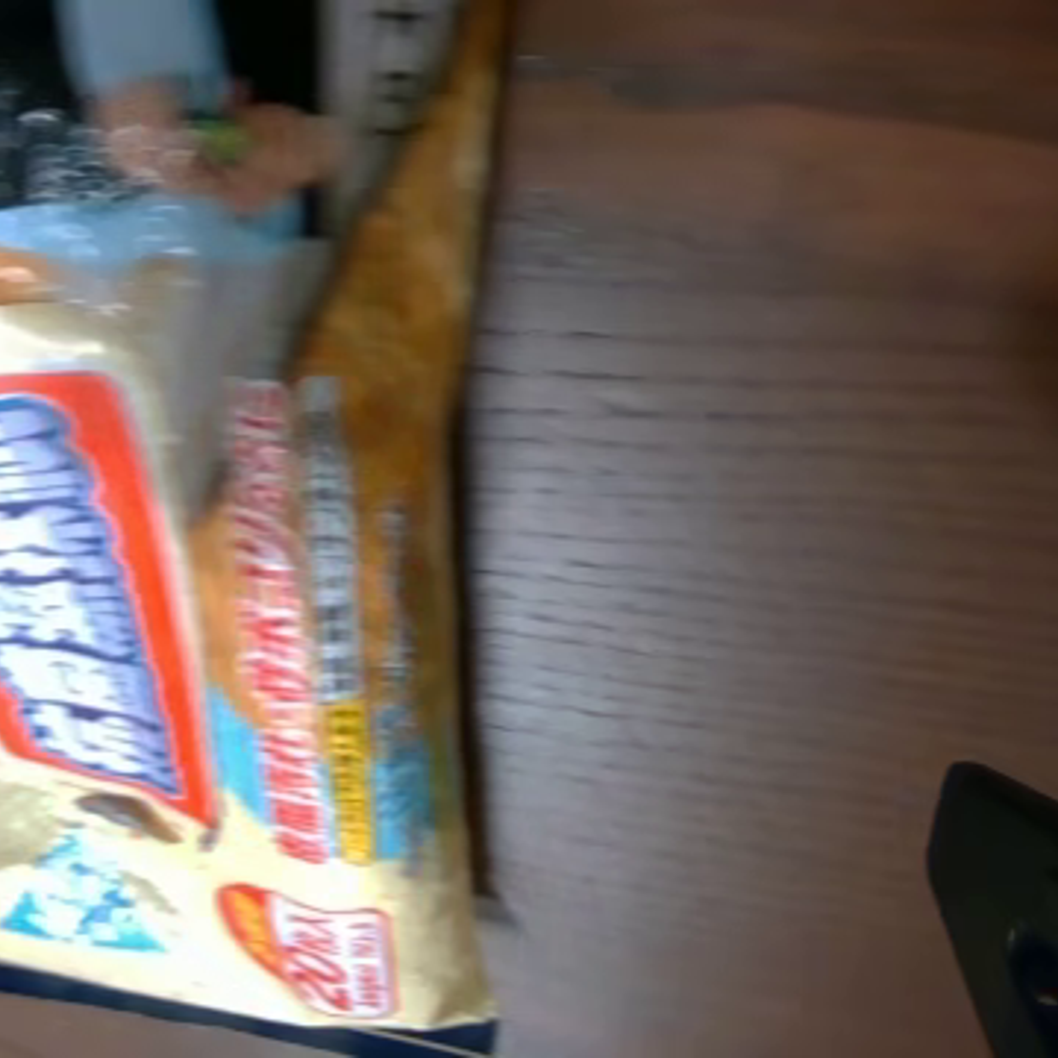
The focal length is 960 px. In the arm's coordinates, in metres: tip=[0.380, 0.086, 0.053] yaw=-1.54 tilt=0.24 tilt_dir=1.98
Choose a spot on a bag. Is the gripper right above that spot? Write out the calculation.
Bag: pixel (7, 265)
Going straight down, the gripper lands at: (506, 548)
Offset right in the image ≈ -0.045 m
Offset up in the image ≈ 0.053 m
Image right, in the arm's axes = (cos(yaw), sin(yaw)) = (cos(-1.54), sin(-1.54)) = (0.031, -1.000)
Image up, in the arm's axes = (-sin(yaw), cos(yaw)) = (1.000, 0.031)
Move = offset right × image right + offset up × image up = -0.045 × (0.031, -1.000) + 0.053 × (1.000, 0.031) = (0.052, 0.047) m
Target = tip + move = (0.380, 0.086) + (0.052, 0.047) = (0.432, 0.133) m
Length of the move = √(0.052² + 0.047²) = 0.070 m
Lined up (within 0.02 m)? 0.070 ≥ 0.02, so no
